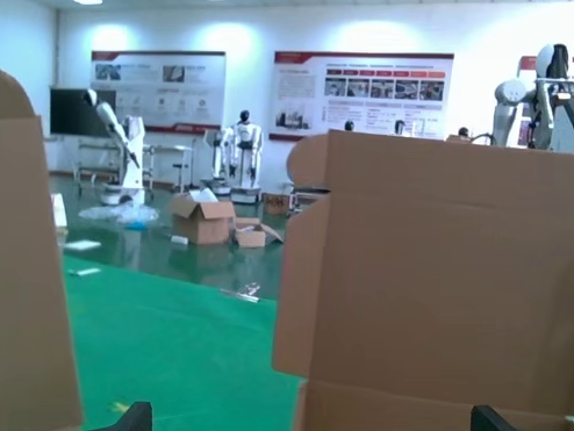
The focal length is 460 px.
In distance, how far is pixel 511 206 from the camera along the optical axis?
0.34 metres

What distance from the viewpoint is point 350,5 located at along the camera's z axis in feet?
16.77

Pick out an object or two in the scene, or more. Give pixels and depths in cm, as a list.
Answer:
- box (457, 264): 35.4 cm

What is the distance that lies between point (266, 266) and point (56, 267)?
2.79 m

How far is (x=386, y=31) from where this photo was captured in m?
5.04

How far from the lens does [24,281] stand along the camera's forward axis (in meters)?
0.31

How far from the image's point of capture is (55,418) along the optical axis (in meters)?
0.32

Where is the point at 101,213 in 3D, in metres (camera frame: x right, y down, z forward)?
(-1.568, -0.018, 3.880)

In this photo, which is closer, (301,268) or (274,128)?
(301,268)

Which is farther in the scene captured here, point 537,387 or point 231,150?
point 231,150

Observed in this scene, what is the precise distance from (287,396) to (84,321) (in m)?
0.29

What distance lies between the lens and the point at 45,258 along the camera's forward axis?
311 mm

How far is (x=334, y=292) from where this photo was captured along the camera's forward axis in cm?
36.7

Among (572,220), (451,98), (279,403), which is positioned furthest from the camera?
(451,98)

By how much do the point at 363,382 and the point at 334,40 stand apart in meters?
5.27

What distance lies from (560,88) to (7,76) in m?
1.84

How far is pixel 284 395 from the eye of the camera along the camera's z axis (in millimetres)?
465

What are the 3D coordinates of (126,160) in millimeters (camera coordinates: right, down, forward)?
(-1649, -558, 4715)
